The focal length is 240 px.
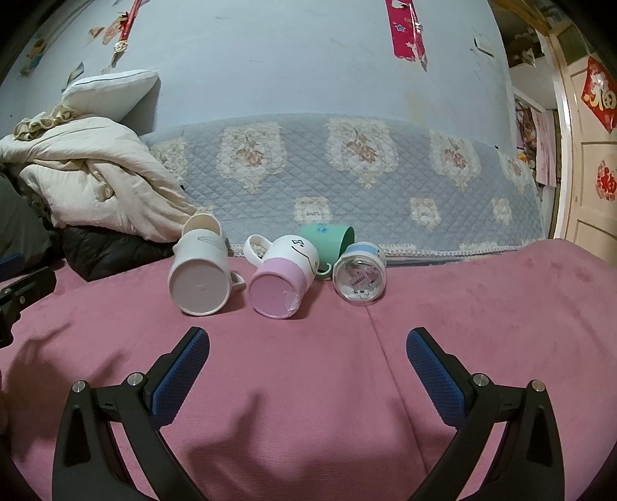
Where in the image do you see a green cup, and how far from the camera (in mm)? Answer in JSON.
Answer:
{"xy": [328, 239], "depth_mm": 398}

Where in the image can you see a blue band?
(367, 248)

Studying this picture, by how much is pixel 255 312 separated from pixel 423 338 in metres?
0.223

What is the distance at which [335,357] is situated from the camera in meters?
0.223

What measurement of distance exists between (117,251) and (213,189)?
320 mm

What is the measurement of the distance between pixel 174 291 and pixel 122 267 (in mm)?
218

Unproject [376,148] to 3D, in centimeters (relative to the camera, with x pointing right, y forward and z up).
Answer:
(17.8, 55.9, 29.1)

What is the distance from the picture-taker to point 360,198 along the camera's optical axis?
56.7cm

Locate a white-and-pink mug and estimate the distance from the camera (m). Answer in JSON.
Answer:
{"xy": [284, 281], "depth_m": 0.259}

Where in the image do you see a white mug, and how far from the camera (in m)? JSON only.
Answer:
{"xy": [201, 276], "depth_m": 0.240}

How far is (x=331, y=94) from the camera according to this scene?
0.597 m

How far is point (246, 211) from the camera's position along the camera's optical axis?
57.7 centimetres

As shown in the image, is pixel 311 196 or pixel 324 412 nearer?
pixel 324 412

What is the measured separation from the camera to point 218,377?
176 mm

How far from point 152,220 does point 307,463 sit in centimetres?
46.2

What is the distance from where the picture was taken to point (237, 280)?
339 millimetres

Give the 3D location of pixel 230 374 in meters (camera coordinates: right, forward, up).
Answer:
(-0.068, 0.182, -0.101)

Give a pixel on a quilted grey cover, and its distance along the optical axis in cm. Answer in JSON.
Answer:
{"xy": [347, 174], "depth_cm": 56.7}

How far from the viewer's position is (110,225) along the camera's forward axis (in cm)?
32.2

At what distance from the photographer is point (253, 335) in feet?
0.780

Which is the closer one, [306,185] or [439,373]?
[439,373]

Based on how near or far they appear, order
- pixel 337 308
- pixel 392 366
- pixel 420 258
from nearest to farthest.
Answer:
pixel 392 366 → pixel 337 308 → pixel 420 258
